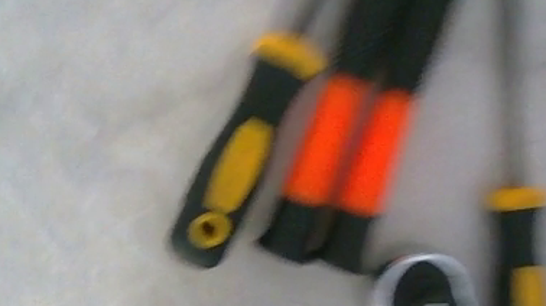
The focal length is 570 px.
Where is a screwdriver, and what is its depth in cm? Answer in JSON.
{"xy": [291, 61], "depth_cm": 13.9}
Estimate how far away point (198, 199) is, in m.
0.14
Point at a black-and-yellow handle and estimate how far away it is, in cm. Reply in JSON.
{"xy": [233, 169], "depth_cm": 13.7}
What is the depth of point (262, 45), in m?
0.14
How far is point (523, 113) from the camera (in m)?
0.17
